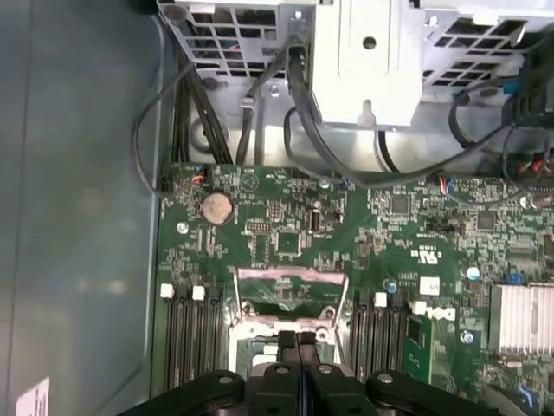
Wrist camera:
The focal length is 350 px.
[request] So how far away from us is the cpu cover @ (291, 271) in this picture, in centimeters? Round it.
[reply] 23 centimeters
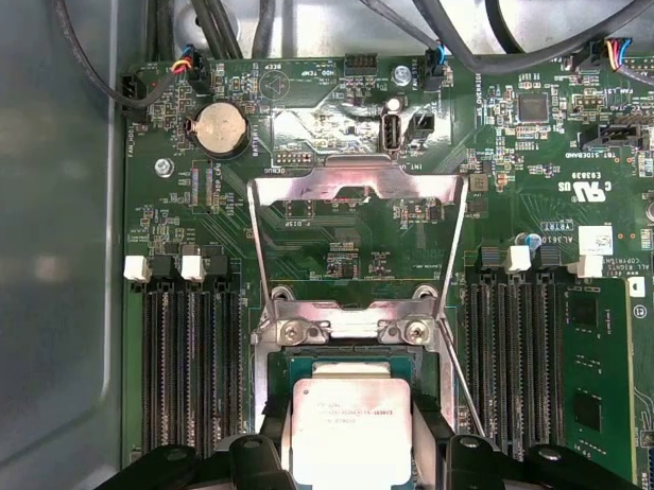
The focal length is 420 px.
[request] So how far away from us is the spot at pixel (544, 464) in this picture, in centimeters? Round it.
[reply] 10 centimeters
